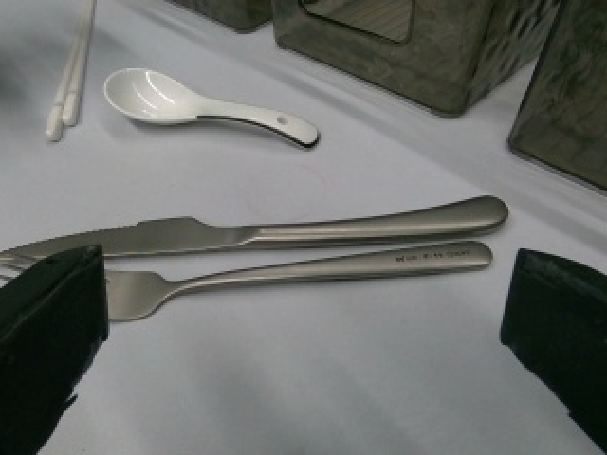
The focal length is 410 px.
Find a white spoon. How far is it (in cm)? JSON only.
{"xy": [145, 93], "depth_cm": 25.2}
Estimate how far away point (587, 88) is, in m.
0.162
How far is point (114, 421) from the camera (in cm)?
14.0
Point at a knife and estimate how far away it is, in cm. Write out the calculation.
Position in the image: (173, 236)
Endpoints: (2, 250), (507, 214)
Span in pixels = √((507 − 2)² + (250 − 214)²) = 506 px
Real span ≈ 22.9 cm
Distance = focal length × real span / span in pixels = 410 × 22.9 / 506 = 18.6 cm
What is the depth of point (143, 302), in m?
0.168
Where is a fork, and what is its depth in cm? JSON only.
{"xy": [139, 289], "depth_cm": 17.3}
